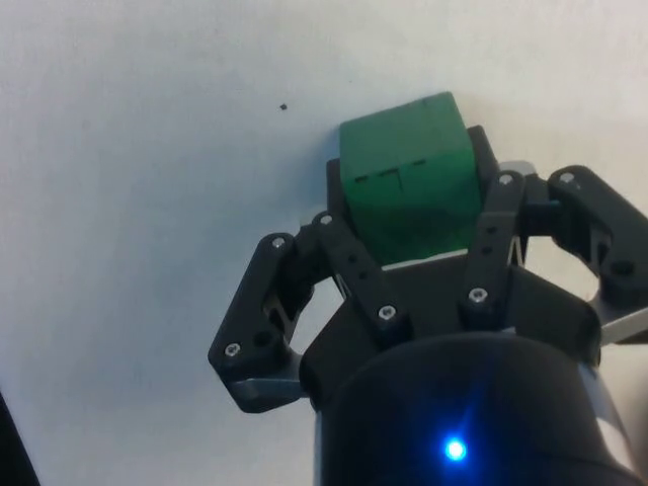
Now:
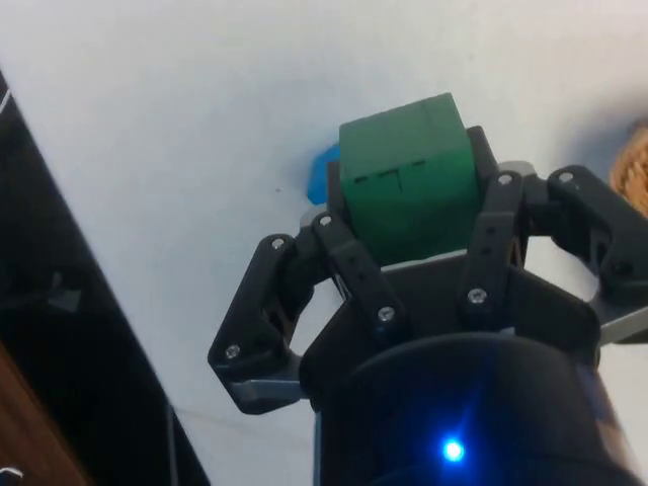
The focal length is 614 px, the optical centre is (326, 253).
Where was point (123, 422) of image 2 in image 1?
out of view
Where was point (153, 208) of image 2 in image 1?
[121, 401]
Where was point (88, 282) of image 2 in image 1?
out of view
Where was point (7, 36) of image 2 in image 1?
out of view
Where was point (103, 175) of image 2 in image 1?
[58, 361]
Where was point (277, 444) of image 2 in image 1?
out of view
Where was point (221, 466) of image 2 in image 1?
out of view
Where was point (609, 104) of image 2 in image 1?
out of view
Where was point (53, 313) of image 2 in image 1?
out of view
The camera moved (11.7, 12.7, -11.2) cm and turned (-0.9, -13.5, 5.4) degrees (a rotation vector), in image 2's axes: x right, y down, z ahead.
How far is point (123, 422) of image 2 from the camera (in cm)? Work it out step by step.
Same point in image 1: out of view, so can't triangulate
Depth by eye ≈ 155.9 cm
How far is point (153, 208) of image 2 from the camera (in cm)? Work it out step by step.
Same point in image 1: (121, 401)
Lens distortion: small
With the camera's turn undone = (121, 401) rotated by (0.9, 13.5, -5.4) degrees = (286, 395)
Parallax in y = 395 − 208 = 187 px
Pixels from centre = 395 − 253 = 142 px
Depth = (focal length × move down − pixels from centre × move ahead) ÷ parallax = (614 × 12.7 − 142 × (-11.2)) ÷ 187 = (7797.8 − (-1590.4)) ÷ 187 = 9388.2 ÷ 187 = 50.2 cm
